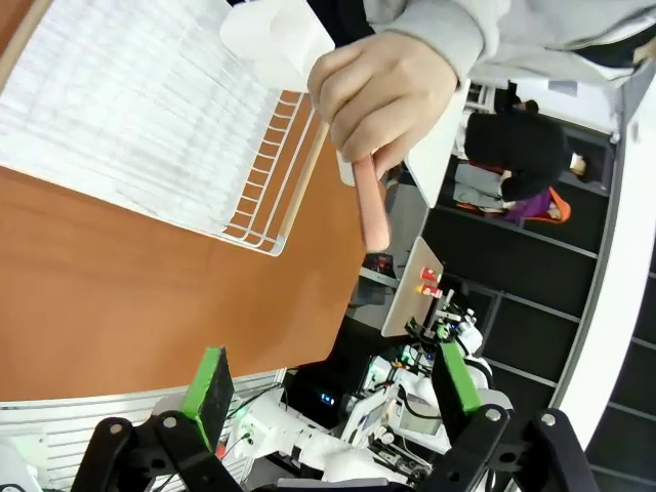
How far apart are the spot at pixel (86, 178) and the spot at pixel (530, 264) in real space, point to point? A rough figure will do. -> Roughly 4.8 meters in a straight line.
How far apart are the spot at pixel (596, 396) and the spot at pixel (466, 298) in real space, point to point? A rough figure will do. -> Roughly 2.2 meters in a straight line.
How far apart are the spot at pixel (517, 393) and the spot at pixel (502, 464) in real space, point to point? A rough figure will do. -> Roughly 5.0 meters in a straight line.
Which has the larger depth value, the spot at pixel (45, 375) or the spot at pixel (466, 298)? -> It would be the spot at pixel (466, 298).
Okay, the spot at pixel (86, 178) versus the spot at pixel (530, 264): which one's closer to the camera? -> The spot at pixel (86, 178) is nearer the lens.
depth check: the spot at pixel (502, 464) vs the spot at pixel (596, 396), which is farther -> The spot at pixel (596, 396) lies farther out.
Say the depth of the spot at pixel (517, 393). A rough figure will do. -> Estimated at 4.1 meters.
